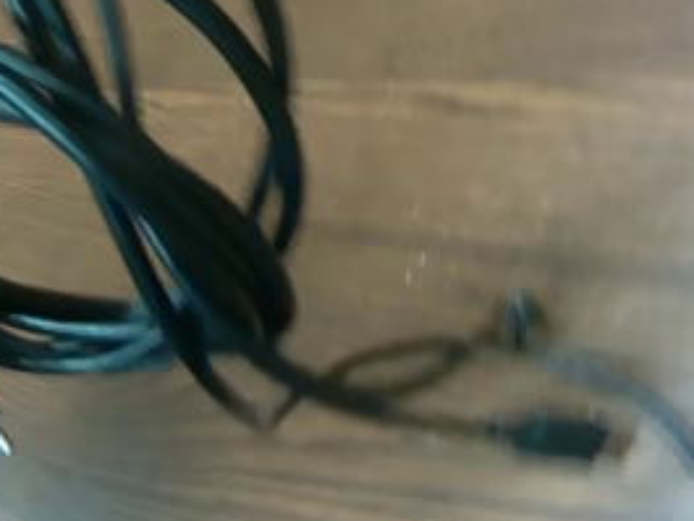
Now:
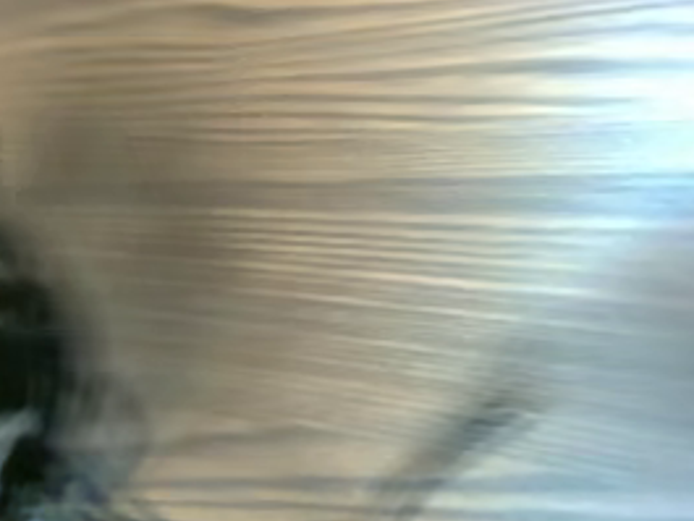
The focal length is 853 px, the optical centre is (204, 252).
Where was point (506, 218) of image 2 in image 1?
[659, 296]
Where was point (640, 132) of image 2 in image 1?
out of view
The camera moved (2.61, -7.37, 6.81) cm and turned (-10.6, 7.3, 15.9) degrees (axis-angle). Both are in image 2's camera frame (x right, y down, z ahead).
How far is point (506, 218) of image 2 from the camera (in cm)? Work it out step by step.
In image 1: (659, 296)
Lens distortion: small
With the camera's turn undone = (659, 296) rotated by (10.6, -7.3, -15.9) degrees = (510, 33)
Disparity in y = 33 - 218 = -185 px
Pixels from centre = 33 - 252 = -219 px
Depth = (focal length * move down - pixels from centre * move ahead) / disparity = (853 * (-7.37) - (-219) * 6.81) / (-185) = (-6286.61 - (-1491.39)) / (-185) = -4795.22 / (-185) = 25.9 cm
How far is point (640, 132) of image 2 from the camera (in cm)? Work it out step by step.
In image 1: out of view, so can't triangulate
Depth by eye: about 23.7 cm
